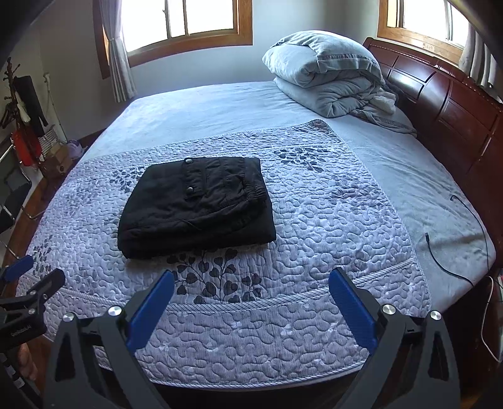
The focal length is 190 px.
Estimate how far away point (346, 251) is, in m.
0.36
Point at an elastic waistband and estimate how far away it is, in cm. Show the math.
Location: (256, 192)
Edge pixels: (243, 183), (262, 178)
Apparent span = √((262 - 243)² + (183 - 178)²) = 20 px
Real span ≈ 4.2 cm
Depth = focal length · real span / apparent span = 190 · 4.2 / 20 = 39.9 cm
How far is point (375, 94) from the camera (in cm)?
80.8
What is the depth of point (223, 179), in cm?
39.5
